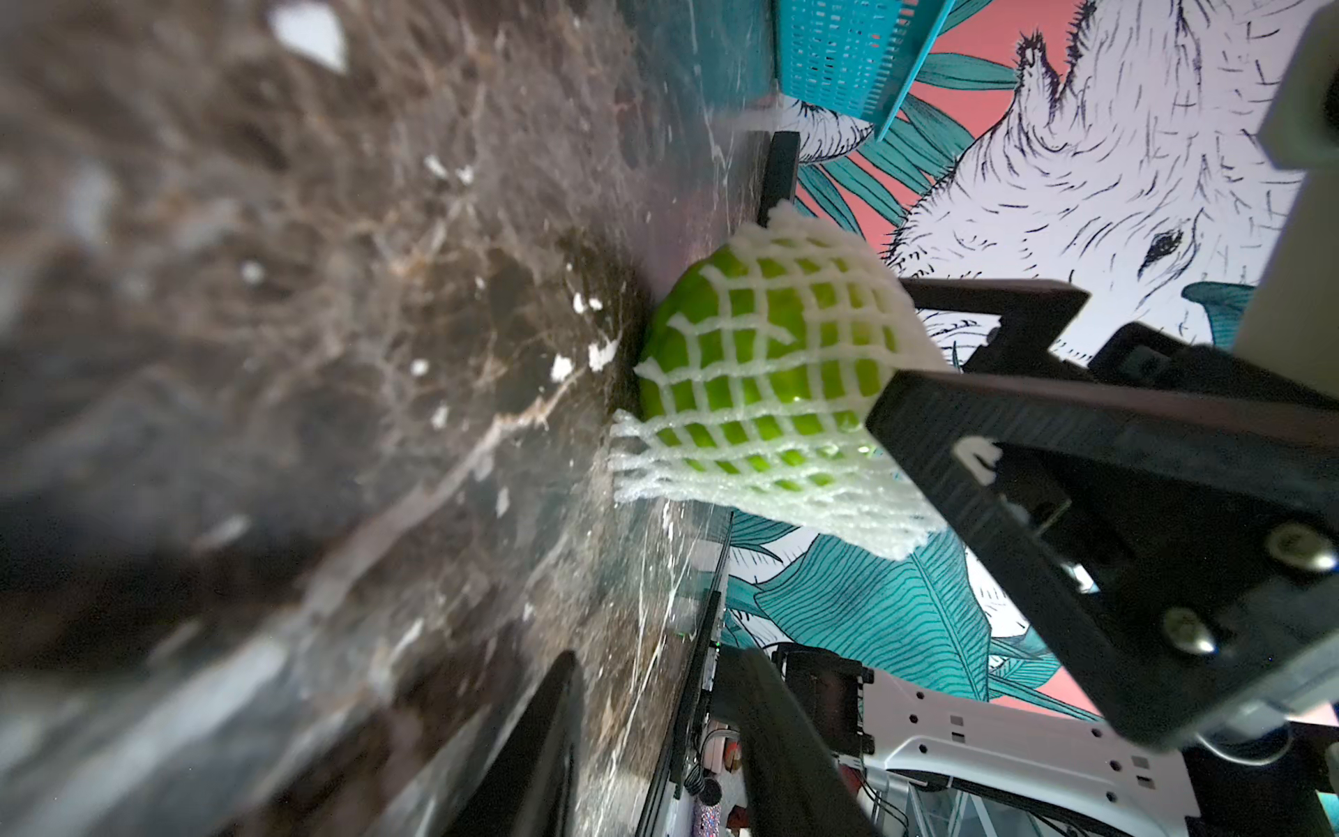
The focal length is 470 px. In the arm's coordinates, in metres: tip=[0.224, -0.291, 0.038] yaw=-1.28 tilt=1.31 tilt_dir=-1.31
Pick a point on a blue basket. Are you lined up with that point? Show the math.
Blue basket: pixel (853, 47)
Spot straight below the gripper: (541, 641)
Offset right in the picture ≈ 0.384 m
Offset up in the picture ≈ 0.143 m
Picture right, in the arm's axes = (cos(yaw), sin(yaw)) = (cos(-1.28), sin(-1.28)) = (0.287, -0.958)
Picture up, in the arm's axes = (-sin(yaw), cos(yaw)) = (0.958, 0.287)
Move = offset right × picture right + offset up × picture up = 0.384 × (0.287, -0.958) + 0.143 × (0.958, 0.287) = (0.247, -0.327) m
New position = tip + move = (0.224, -0.291) + (0.247, -0.327) = (0.471, -0.618) m
Distance to move = √(0.247² + (-0.327)²) = 0.410 m
Lined up (within 0.02 m)? 0.410 ≥ 0.02, so no
